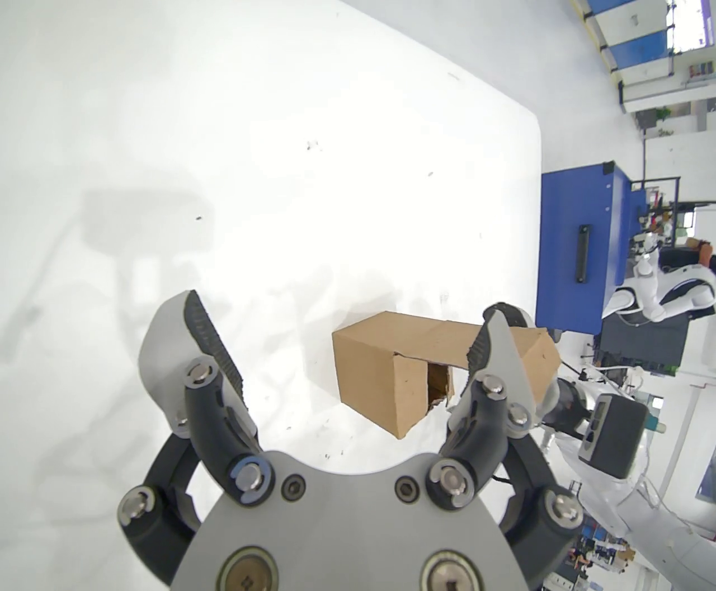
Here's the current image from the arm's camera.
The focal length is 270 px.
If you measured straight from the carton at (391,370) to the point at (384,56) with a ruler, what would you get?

About 31.3 centimetres.

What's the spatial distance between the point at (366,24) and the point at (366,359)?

Just about 32.2 centimetres.

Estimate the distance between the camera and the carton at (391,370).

It's 21.0 centimetres away.

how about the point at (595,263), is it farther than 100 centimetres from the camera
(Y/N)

N

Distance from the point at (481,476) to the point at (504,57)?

Straight line: 272.1 centimetres.

